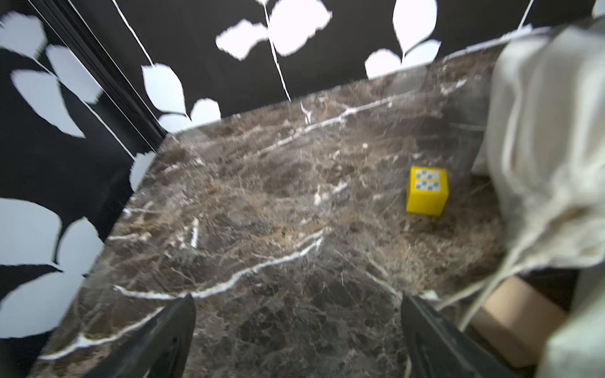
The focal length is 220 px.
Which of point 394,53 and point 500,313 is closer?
point 500,313

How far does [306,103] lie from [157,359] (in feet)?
1.252

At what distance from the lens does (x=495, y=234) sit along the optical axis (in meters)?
0.182

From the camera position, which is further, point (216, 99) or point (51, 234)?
point (216, 99)

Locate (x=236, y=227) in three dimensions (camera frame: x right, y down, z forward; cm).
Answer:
(-7.5, 4.1, 24.3)

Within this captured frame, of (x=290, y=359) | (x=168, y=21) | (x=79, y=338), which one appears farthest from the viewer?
(x=168, y=21)

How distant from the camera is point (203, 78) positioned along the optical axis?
0.399 m

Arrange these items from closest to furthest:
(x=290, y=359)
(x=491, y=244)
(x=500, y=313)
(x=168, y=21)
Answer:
(x=500, y=313) < (x=290, y=359) < (x=491, y=244) < (x=168, y=21)

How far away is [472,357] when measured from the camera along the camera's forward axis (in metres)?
0.063

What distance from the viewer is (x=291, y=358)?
0.157 metres

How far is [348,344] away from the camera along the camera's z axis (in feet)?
0.511

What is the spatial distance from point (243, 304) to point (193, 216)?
134 millimetres

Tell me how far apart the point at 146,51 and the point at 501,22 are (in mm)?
634

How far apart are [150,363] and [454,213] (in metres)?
0.231

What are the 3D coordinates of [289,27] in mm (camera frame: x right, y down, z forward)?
(-22, -259, 361)

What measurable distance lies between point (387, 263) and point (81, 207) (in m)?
0.411

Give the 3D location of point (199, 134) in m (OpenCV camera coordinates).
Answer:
(-0.198, -0.099, 0.405)

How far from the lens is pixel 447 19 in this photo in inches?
14.93

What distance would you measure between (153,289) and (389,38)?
0.500 m

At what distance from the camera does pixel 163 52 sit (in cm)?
36.5

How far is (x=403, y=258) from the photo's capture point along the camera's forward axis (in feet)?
0.608

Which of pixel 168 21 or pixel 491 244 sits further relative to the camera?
pixel 168 21

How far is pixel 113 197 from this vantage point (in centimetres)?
35.4
